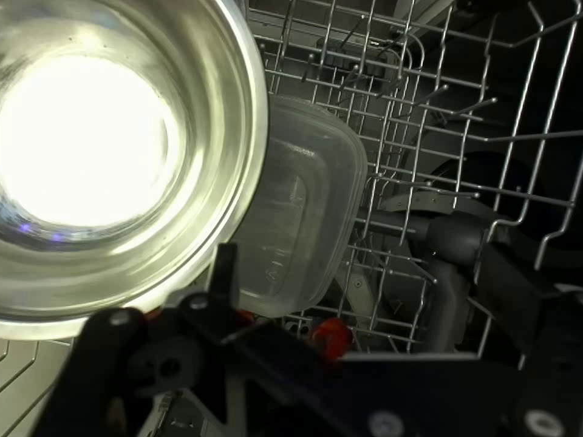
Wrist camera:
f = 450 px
What is the distance between the camera and the spot at pixel x=189, y=416? No need to be exact.
=> 464 mm
Estimate how far from the lens the spot at pixel x=30, y=264 is. No need to be exact.
=> 312 mm
How much more depth does the spot at pixel x=6, y=228 have than the spot at pixel x=393, y=413? No need to be exact.
=> 253 mm
depth of the spot at pixel x=493, y=137
No need to be exact.
=> 481 mm
